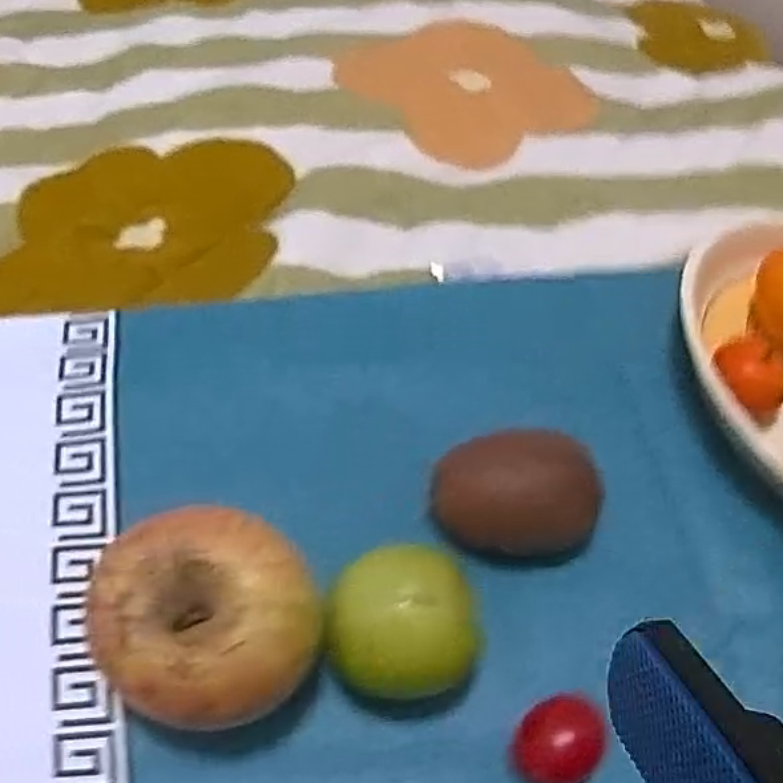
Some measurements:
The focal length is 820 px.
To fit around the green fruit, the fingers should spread 4.9 cm.
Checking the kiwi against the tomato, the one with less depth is the tomato.
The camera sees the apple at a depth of 23.1 cm.
